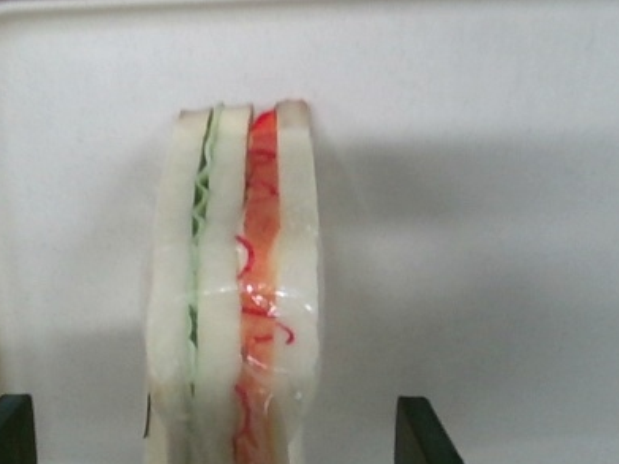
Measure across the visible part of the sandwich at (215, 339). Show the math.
Real size: about 4.5 cm
Edge pixels: (144, 337), (319, 343)
Apparent size = sqrt((319 - 144)^2 + (343 - 337)^2) = 175 px
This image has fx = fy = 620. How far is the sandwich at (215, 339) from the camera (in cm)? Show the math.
Distance from the camera = focal length * real size / apparent size = 620 * 4.5 / 175 = 15.9 cm
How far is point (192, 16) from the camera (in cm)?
21.5
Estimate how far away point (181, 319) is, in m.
0.159
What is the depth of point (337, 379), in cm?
24.3
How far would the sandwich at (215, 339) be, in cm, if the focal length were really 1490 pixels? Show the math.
Distance from the camera = focal length * real size / apparent size = 1490 * 4.5 / 175 = 38.3 cm
